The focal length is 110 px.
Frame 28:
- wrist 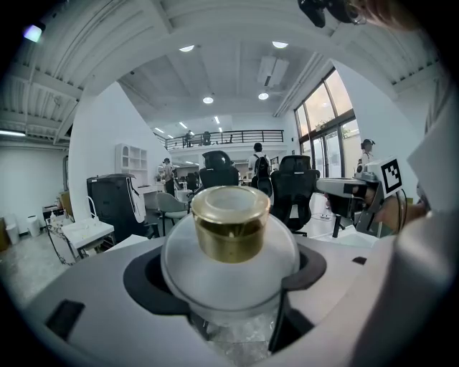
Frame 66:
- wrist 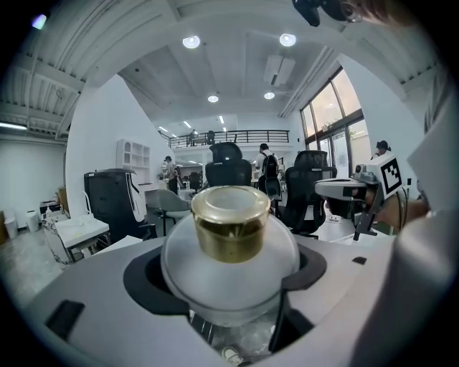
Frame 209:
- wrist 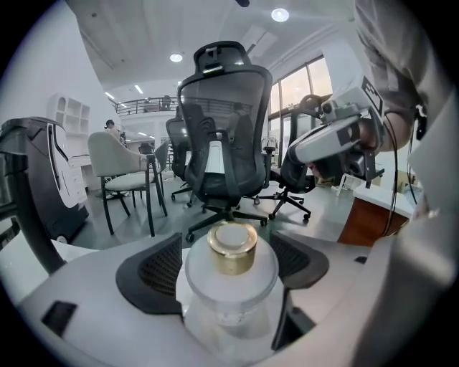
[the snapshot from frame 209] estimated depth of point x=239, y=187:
0.54 metres
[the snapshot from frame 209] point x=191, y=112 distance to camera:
0.52 metres
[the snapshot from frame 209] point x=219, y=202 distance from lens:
0.60 metres
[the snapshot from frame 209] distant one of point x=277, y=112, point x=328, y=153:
point x=277, y=112
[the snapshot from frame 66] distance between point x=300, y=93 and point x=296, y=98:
0.41 metres
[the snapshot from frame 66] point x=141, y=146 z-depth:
2.44 metres
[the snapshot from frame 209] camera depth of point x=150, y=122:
4.10 metres
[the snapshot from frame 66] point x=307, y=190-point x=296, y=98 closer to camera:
point x=307, y=190
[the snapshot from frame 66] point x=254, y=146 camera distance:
5.52 metres
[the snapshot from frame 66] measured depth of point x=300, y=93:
3.54 metres
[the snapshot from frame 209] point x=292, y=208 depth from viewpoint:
1.20 metres
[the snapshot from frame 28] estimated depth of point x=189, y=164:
6.86 metres
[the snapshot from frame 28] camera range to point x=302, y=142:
4.91 metres
